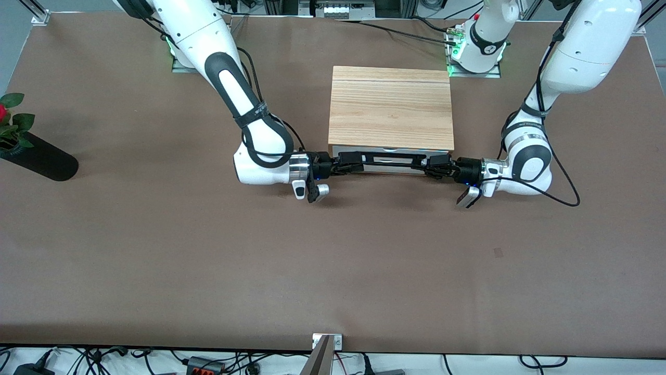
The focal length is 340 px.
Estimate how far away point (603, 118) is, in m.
1.200
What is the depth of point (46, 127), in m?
1.192
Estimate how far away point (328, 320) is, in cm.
98.7
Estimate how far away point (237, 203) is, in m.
1.101
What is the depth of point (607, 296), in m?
1.003
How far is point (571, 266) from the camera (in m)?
1.033
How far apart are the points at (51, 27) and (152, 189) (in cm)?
84.7
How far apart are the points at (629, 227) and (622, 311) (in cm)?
26.4
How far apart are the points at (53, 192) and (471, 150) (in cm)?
140.1
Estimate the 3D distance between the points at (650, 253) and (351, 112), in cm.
101.2
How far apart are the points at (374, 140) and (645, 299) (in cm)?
93.4
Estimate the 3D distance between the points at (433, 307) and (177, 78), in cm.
118.2
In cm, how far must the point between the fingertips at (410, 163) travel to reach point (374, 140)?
12.8
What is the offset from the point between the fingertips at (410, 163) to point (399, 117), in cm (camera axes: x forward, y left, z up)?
-1.1, 3.2, 13.0
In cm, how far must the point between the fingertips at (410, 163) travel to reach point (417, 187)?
17.3
